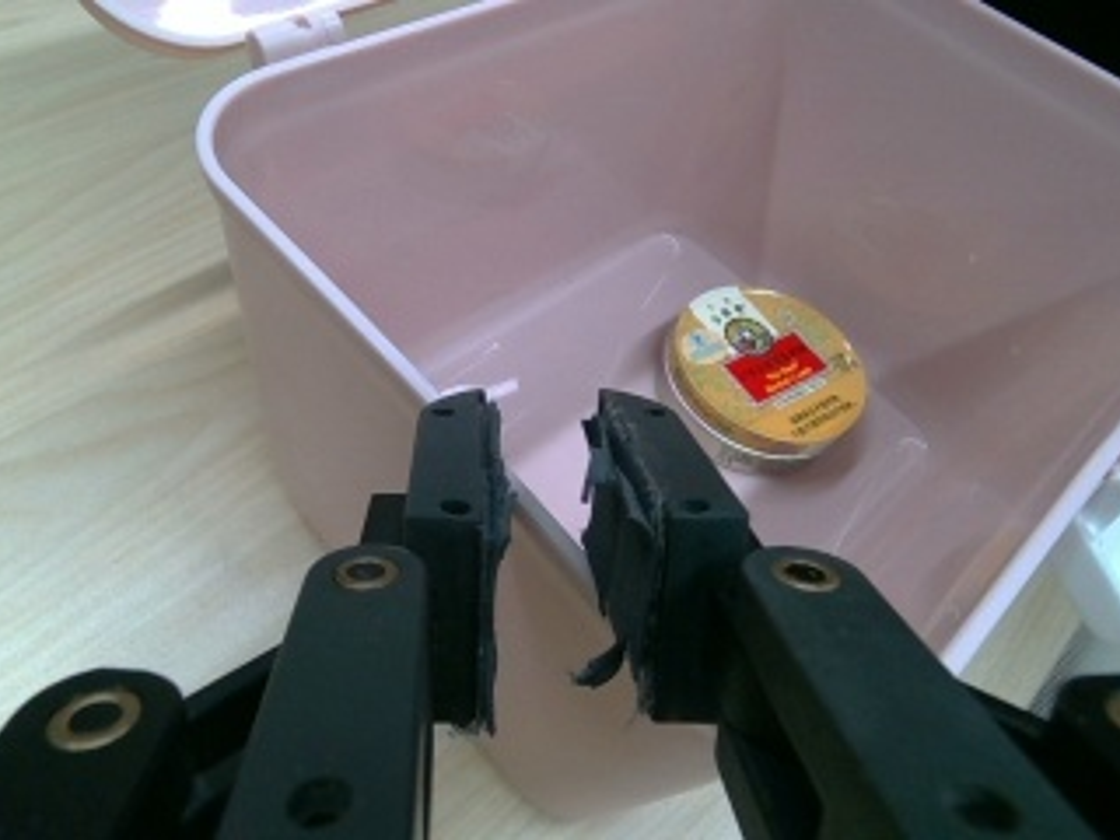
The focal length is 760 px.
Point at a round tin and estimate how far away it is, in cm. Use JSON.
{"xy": [764, 376], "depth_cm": 25.7}
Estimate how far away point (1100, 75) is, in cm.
19.9
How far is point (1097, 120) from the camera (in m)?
0.204
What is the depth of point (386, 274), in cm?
23.3
